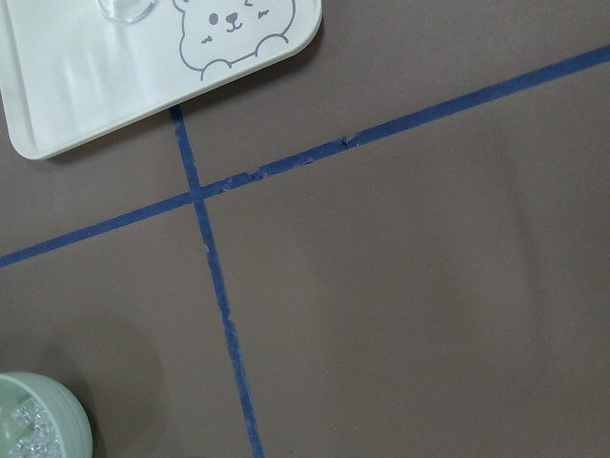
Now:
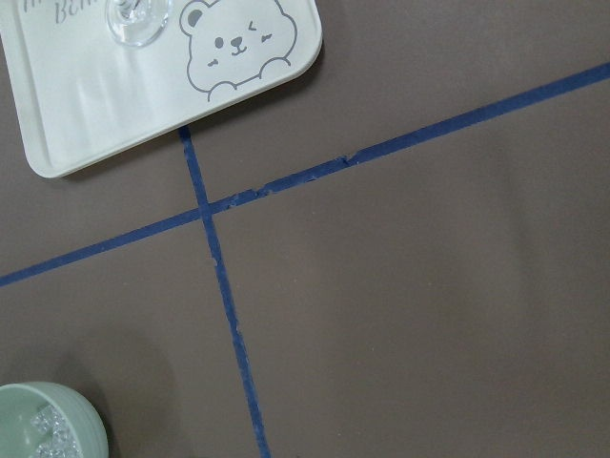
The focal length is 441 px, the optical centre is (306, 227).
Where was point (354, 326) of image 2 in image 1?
[351, 316]
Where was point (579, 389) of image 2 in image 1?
[586, 382]
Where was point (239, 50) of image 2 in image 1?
[234, 26]
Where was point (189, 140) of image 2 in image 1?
[180, 121]
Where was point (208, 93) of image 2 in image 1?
[201, 71]
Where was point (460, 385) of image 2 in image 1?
[462, 378]
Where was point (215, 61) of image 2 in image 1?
[209, 38]
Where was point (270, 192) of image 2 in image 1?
[265, 175]
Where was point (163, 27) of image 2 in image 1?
[154, 3]
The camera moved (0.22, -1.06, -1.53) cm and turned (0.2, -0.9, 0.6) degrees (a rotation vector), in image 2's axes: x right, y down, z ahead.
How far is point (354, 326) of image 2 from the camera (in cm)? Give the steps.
In image 1: (351, 316)
Lens distortion: small
Corrected for the turn = (351, 316) rotated by (-0.2, 0.9, -0.6) degrees = (359, 317)
Disparity in y = 317 − 326 = -9 px, too small to triangulate
Depth ≈ 34.1 cm
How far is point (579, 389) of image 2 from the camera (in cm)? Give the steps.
In image 1: (586, 382)
Lens distortion: small
Corrected for the turn = (586, 382) rotated by (-0.2, 0.9, -0.6) degrees = (598, 382)
Disparity in x = 598 − 579 = 19 px
Pixels from centre = 598 − 306 = 292 px
Depth = (focal length × move right − pixels from centre × move ahead) ÷ disparity = (441 × 0.22 − 292 × (-1.53)) ÷ 19 = (97.02 − (-446.76)) ÷ 19 = 543.78 ÷ 19 = 28.6 cm
